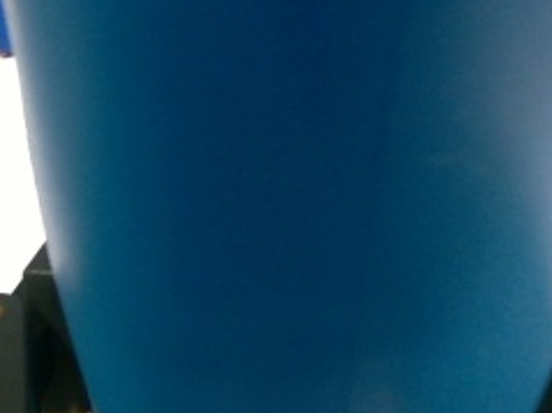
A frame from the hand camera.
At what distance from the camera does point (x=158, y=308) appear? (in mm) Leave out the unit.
51
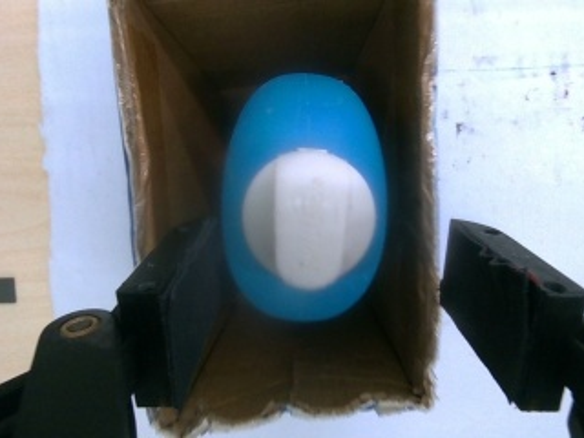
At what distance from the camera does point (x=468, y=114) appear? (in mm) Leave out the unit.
283
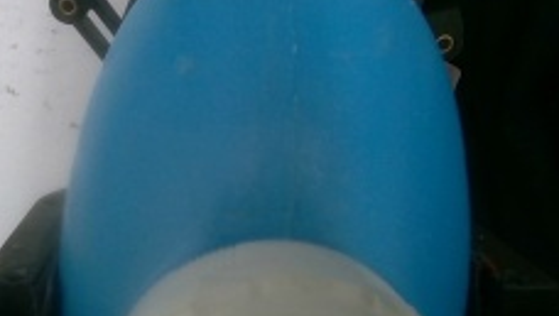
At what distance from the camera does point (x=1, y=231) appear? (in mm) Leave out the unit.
321
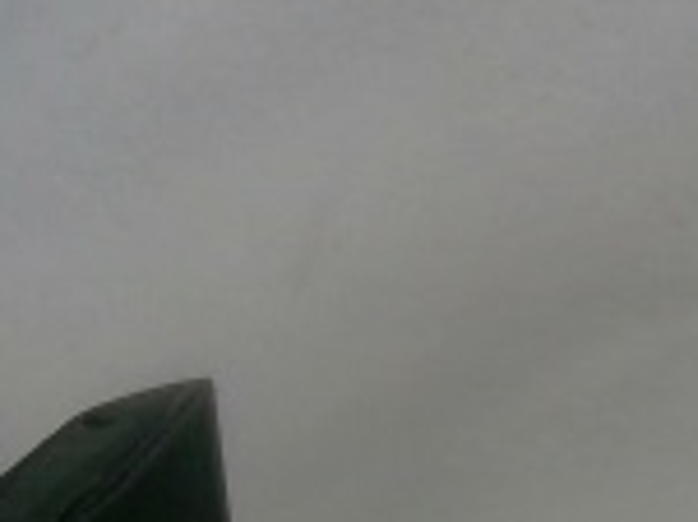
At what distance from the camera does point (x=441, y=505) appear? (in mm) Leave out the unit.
192
